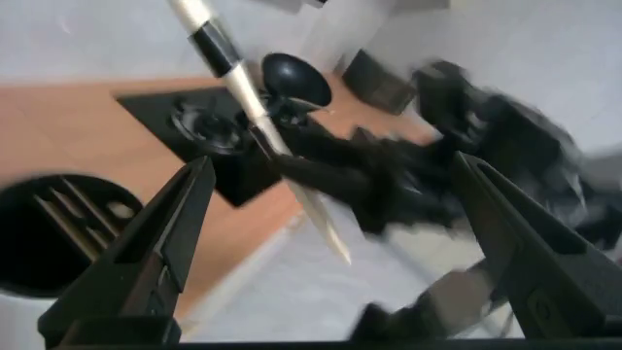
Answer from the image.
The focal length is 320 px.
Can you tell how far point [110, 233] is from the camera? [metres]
0.294 metres
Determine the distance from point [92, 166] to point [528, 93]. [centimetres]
180.1 centimetres
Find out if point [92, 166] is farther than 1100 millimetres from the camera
no
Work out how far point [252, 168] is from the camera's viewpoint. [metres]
0.860 metres
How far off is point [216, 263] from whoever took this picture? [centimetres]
59.0 centimetres
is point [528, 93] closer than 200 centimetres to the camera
yes
